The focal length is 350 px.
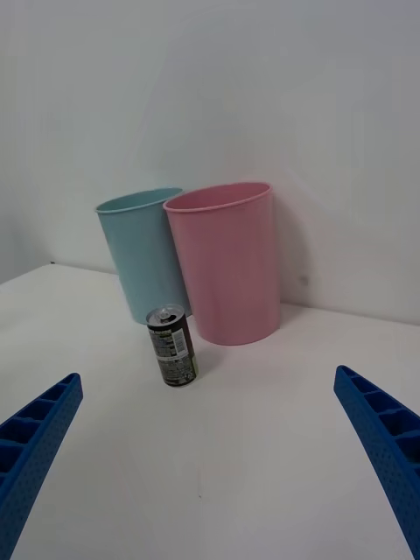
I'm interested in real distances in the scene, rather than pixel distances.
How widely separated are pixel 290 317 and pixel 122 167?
0.469 meters

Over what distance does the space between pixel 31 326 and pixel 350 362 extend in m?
0.626

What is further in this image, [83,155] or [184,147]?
[83,155]

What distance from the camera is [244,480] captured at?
333 millimetres

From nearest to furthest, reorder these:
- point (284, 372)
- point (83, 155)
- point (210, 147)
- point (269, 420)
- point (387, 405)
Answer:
point (387, 405)
point (269, 420)
point (284, 372)
point (210, 147)
point (83, 155)

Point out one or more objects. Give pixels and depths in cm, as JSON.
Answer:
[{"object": "blue bin", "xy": [141, 257], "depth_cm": 57.4}, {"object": "pink bin", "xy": [229, 262], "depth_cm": 47.9}]

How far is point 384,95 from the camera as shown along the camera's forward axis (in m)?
0.410

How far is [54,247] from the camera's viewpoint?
107.4cm

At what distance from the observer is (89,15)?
24.28 inches

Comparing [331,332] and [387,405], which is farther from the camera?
[331,332]

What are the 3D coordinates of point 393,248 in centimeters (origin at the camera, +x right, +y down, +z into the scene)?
(26.2, -4.9, 47.9)

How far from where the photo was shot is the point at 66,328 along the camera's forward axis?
0.689 m

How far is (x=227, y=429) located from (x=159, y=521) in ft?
0.389

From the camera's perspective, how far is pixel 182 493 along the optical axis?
33.2cm

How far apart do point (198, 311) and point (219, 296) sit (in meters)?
0.058

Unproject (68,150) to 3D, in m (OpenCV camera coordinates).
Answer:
(-0.331, -0.319, 0.821)

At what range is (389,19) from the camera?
0.379 meters

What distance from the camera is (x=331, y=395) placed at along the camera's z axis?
0.413 meters
